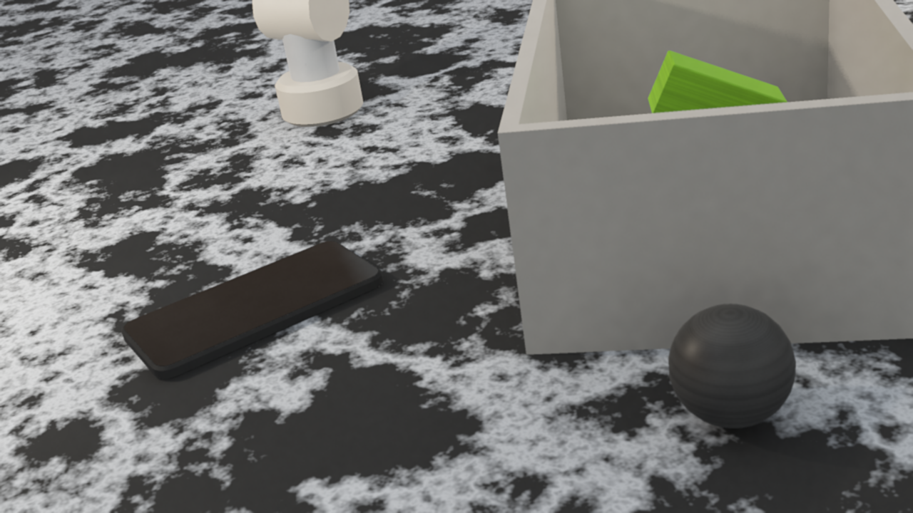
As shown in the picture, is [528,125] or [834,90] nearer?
[528,125]

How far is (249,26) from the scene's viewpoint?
121.2 centimetres

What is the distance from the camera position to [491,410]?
503mm

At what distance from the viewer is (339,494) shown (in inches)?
18.28

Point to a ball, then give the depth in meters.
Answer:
(732,365), 0.436 meters

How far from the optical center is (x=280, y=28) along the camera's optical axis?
0.86 metres

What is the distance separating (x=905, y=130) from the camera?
0.46 m

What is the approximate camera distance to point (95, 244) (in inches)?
28.98

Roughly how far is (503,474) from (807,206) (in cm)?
18.2

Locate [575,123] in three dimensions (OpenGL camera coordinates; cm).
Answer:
(5.4, 6.0, -48.2)

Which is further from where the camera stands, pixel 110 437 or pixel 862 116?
pixel 110 437

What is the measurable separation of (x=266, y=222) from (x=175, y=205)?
0.09m

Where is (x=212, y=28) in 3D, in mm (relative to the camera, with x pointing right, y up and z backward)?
(-277, 260, -1224)

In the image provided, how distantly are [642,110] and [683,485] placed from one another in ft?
1.29

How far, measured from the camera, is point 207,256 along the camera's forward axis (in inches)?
27.33

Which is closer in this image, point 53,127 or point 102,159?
point 102,159

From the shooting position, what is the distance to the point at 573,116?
785 millimetres

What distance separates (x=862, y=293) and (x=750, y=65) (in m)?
0.29
